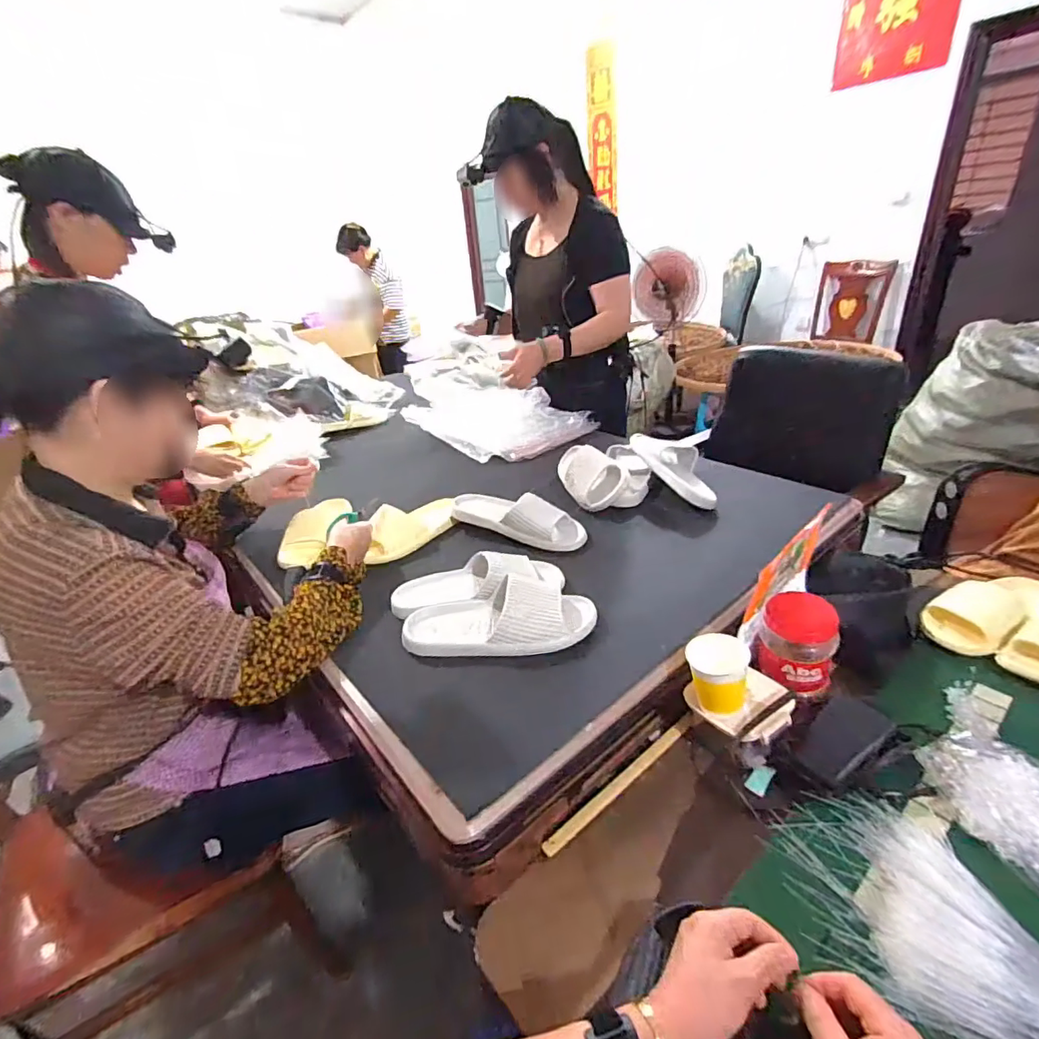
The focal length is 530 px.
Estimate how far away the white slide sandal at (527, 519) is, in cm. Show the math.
Opposite edges: (456, 497), (586, 542)
True span ≈ 26.2 cm
Span in the image = sqrt((586 - 456)^2 + (542 - 497)^2) = 138 px
Depth = focal length * true span / span in the image = 530 * 26.2 / 138 = 100.6 cm
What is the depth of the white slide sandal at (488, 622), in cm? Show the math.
Opposite edges: (405, 619), (597, 617)
True span ≈ 27.2 cm
Span in the image = sqrt((597 - 405)^2 + (619 - 617)^2) = 192 px
Depth = focal length * true span / span in the image = 530 * 27.2 / 192 = 75.1 cm
